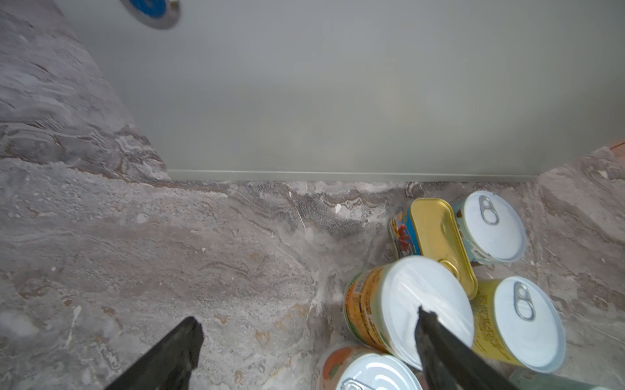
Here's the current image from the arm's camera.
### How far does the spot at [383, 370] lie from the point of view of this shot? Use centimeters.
about 16.7 cm

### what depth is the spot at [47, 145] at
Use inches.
about 9.3 in

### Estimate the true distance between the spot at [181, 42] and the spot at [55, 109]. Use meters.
about 0.256 m

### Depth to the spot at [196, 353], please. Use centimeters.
about 9.0 cm

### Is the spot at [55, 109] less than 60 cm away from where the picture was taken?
yes

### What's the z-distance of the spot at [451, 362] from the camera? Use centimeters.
about 7.0 cm

